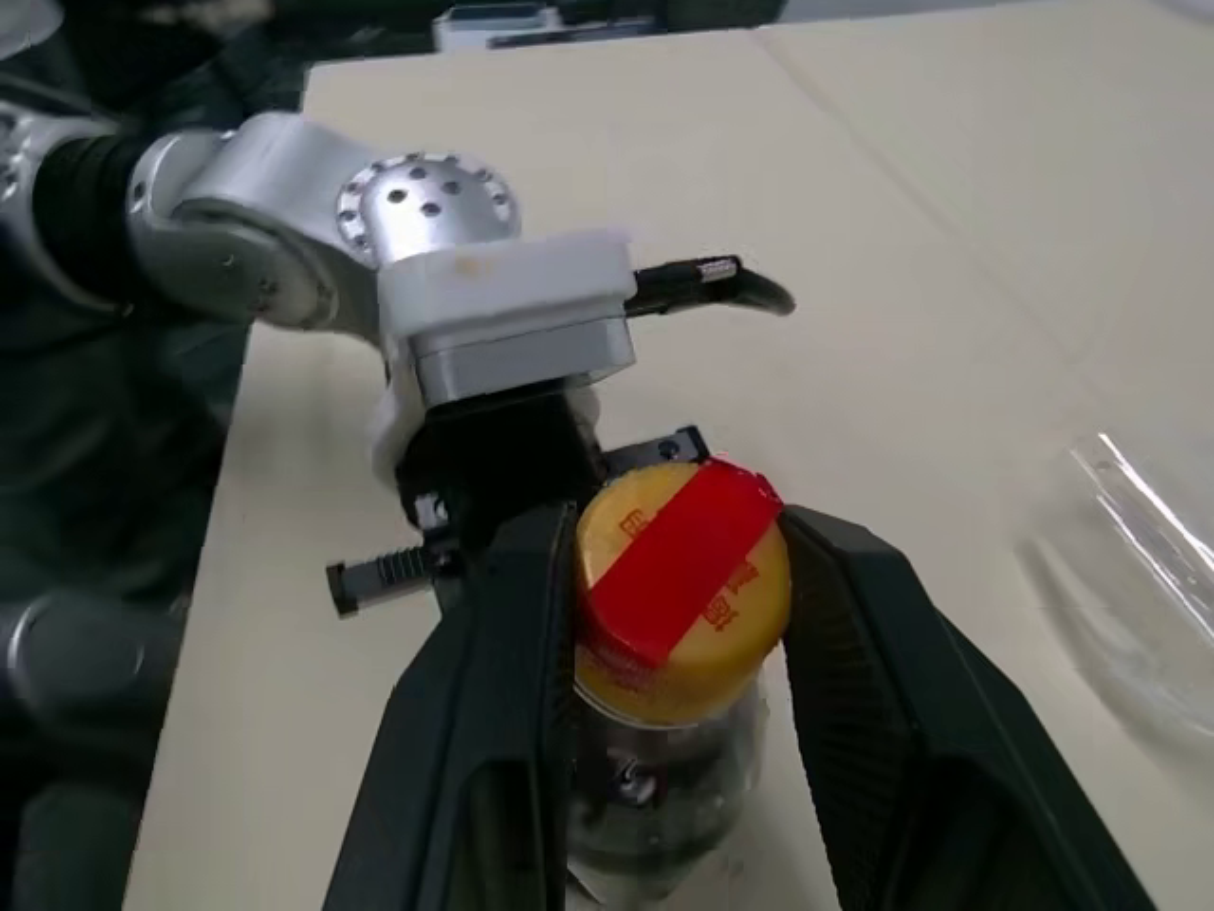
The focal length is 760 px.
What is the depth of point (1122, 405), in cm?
32.8
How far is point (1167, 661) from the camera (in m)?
0.247
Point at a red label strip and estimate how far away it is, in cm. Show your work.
Location: (681, 555)
Endpoints: (643, 526), (719, 589)
Size in pixels = √((719 − 643)² + (589 − 526)²) = 99 px
Real size ≈ 1.1 cm
Depth = focal length × real size / size in pixels = 760 × 1.1 / 99 = 8.4 cm
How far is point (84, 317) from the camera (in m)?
0.286
